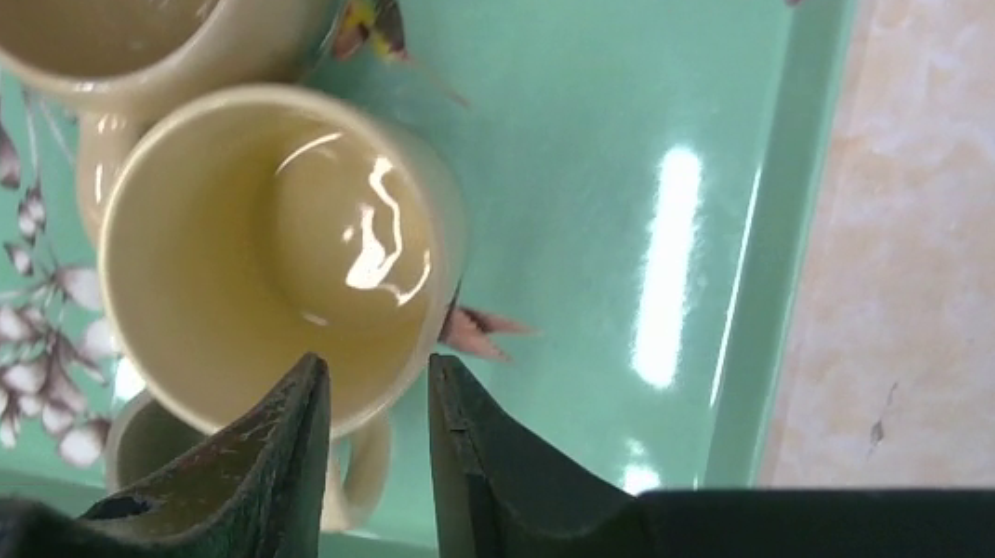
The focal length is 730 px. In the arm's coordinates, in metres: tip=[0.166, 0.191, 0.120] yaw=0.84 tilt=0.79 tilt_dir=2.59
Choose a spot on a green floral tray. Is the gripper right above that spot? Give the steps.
Green floral tray: pixel (633, 147)
Going straight down, the gripper lands at: (440, 313)
Gap right in the picture: about 0.062 m
Gap up in the picture: about 0.055 m
Picture right, in the arm's axes = (cos(yaw), sin(yaw)) = (cos(0.84), sin(0.84)) = (0.667, 0.745)
Picture up, in the arm's axes = (-sin(yaw), cos(yaw)) = (-0.745, 0.667)
Move = gap right * picture right + gap up * picture up = 0.062 * (0.667, 0.745) + 0.055 * (-0.745, 0.667) = (0.000, 0.083) m
New position = tip + move = (0.166, 0.191) + (0.000, 0.083) = (0.166, 0.274) m
Length of the move = sqrt(0.000^2 + 0.083^2) = 0.083 m
Lined up (within 0.02 m)? 0.083 >= 0.02, so no
